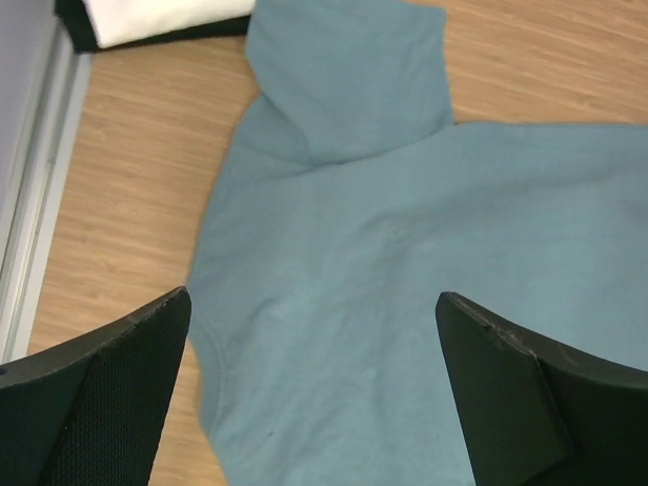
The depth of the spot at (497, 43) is 407 millimeters.
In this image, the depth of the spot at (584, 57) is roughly 412 millimeters.
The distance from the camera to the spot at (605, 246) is 423 millimeters.
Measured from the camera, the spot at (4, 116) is 383 millimeters away.
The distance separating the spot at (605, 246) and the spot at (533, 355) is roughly 418 millimeters.
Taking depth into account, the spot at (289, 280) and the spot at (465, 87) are 258 millimeters apart.
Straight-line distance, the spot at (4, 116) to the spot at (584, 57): 564 millimeters.
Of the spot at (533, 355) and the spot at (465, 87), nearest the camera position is the spot at (533, 355).
